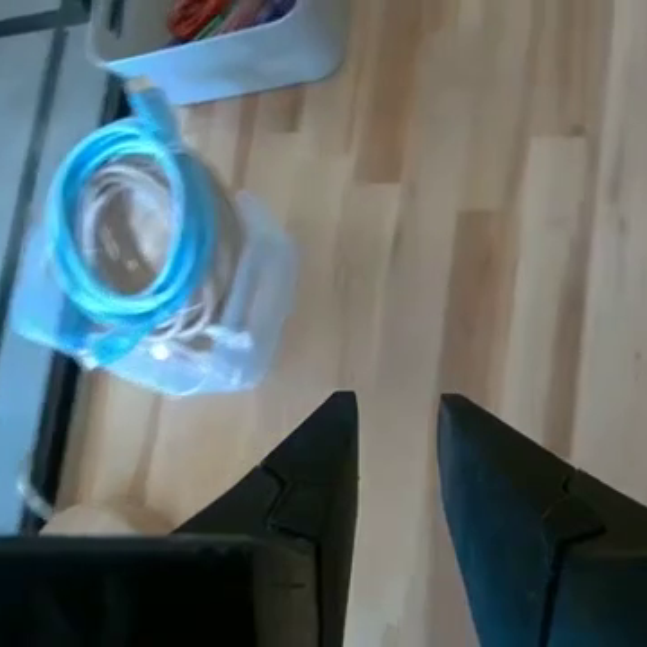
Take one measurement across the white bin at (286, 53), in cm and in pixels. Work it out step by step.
Actual size: about 20.2 cm
Edge pixels: (90, 52), (344, 52)
Size in the image = 344 - 90 = 254 px
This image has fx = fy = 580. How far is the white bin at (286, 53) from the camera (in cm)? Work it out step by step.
Depth = focal length * actual size / size in the image = 580 * 20.2 / 254 = 46.1 cm
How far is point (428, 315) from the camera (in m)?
0.40
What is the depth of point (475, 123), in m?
0.41
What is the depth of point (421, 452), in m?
0.38
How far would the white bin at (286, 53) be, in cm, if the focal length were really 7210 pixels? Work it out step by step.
Depth = focal length * actual size / size in the image = 7210 * 20.2 / 254 = 573.4 cm
